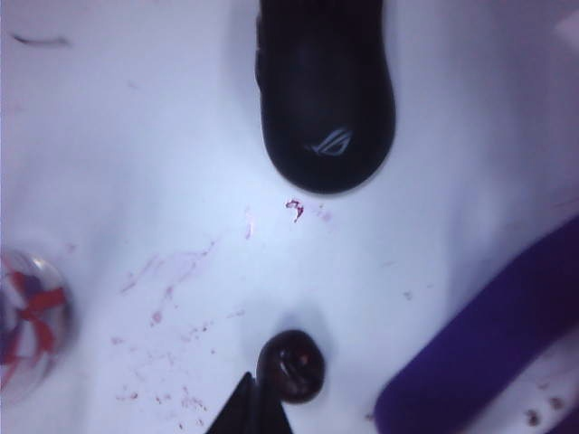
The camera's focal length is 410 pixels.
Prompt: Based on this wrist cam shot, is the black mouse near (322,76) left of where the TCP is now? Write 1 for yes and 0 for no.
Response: 0

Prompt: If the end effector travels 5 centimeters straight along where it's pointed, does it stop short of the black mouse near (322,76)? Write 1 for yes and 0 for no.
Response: 1

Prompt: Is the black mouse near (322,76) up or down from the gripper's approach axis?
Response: up

